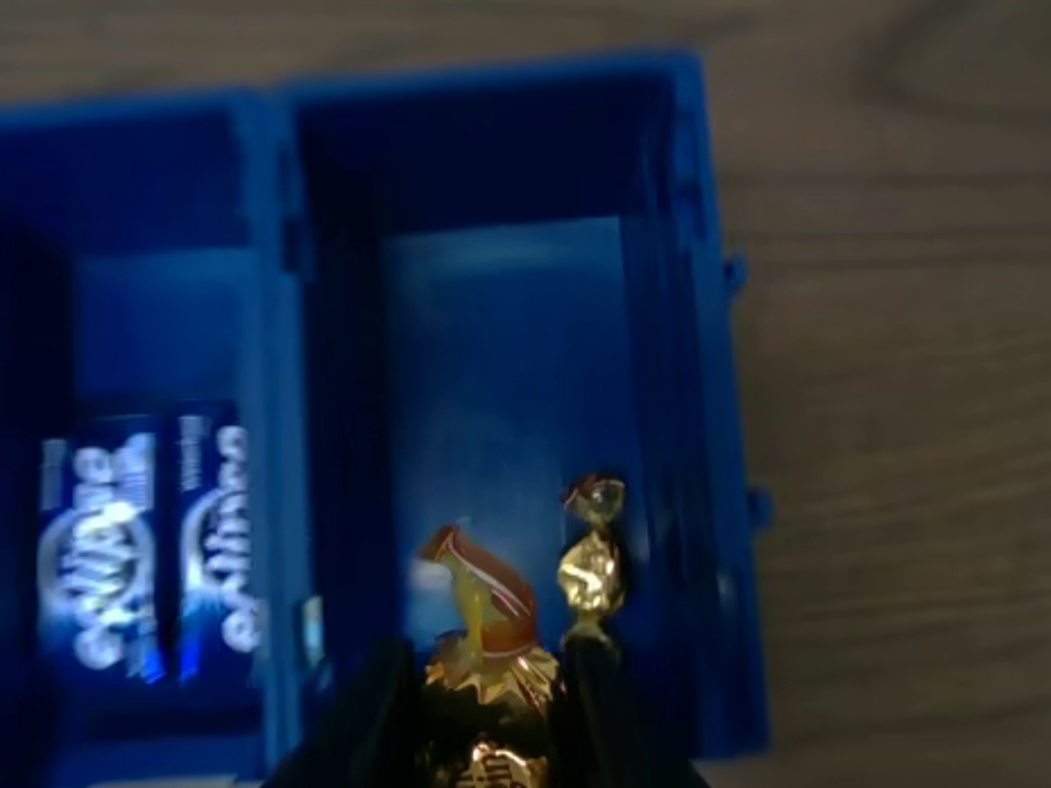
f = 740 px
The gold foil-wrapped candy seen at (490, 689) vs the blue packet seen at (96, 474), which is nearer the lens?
the gold foil-wrapped candy
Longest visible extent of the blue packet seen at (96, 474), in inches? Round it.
3 in
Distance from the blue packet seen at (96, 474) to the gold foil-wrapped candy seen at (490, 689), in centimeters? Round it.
17 cm
